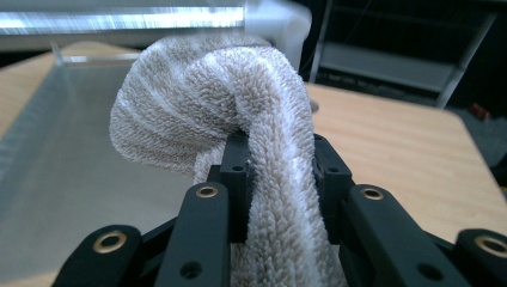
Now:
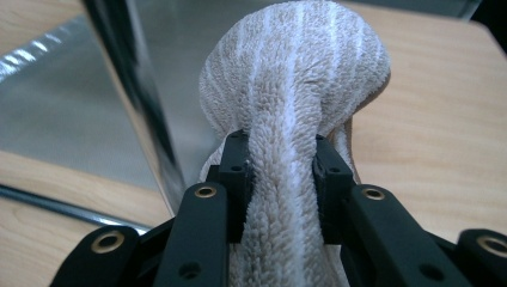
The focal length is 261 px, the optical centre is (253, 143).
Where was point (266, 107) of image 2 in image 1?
moved
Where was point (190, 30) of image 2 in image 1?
hidden
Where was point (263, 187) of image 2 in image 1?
moved
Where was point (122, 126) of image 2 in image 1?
[126, 220]
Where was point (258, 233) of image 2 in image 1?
moved
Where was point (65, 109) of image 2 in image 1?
[77, 200]
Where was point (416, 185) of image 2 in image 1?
out of view
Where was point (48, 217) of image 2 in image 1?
out of view
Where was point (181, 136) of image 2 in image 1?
hidden
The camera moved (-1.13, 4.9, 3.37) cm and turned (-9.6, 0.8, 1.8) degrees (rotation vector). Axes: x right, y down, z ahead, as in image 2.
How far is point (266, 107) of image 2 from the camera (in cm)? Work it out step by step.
Same point in image 1: it moved, so can't triangulate
Depth ≈ 9.5 cm
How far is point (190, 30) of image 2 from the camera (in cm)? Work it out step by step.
Same point in image 1: hidden, so can't triangulate
Depth ≈ 34.0 cm
